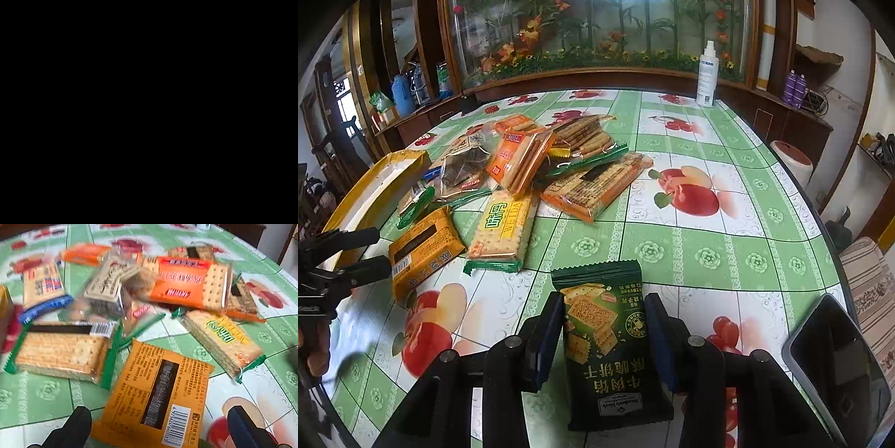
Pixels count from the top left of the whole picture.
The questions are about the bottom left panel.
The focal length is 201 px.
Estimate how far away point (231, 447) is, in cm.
14.1
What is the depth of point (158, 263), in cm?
21.7
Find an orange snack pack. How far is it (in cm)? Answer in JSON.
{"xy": [156, 398], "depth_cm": 14.2}
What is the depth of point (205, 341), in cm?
19.9
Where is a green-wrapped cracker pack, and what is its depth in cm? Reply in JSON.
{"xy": [62, 352], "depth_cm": 14.3}
